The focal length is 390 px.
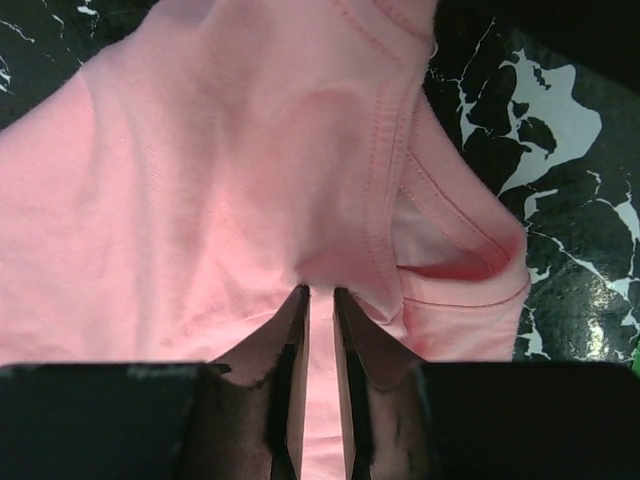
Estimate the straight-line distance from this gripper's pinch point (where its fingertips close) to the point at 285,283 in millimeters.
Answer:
20

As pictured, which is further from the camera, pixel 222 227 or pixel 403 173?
pixel 222 227

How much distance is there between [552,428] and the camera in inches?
1.20

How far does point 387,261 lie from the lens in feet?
0.478

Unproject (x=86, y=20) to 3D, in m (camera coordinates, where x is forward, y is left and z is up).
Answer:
(0.123, 0.075, 0.071)

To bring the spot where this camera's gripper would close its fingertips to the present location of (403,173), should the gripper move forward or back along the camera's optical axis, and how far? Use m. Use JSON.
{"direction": "back", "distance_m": 0.019}

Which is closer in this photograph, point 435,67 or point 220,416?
point 220,416

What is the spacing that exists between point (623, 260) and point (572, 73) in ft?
0.243

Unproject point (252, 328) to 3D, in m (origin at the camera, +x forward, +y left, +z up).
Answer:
(0.186, 0.034, -0.040)

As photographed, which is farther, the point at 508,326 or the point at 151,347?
the point at 151,347

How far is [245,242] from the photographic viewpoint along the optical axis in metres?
0.156

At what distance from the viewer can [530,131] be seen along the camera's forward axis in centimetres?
12.0

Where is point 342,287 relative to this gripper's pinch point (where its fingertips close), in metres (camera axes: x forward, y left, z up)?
(0.002, -0.009, 0.003)

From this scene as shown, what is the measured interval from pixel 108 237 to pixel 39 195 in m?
0.032

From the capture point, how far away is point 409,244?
14.7 centimetres

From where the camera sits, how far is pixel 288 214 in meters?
0.142

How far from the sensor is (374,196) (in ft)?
0.433

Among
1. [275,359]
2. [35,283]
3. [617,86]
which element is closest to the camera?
[275,359]

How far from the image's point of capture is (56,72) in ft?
0.442

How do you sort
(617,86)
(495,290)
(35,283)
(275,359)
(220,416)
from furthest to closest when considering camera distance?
(35,283)
(495,290)
(617,86)
(275,359)
(220,416)

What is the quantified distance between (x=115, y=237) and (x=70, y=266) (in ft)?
0.131

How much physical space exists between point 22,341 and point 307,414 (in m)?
0.181

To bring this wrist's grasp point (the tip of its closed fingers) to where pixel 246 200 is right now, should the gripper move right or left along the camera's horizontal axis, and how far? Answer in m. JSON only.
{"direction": "left", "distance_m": 0.027}

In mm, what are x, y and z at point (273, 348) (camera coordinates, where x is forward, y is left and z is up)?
(87, 11, -23)

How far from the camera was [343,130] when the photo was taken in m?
0.120

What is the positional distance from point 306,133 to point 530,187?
0.077 meters

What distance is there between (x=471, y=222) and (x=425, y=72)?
2.10 inches
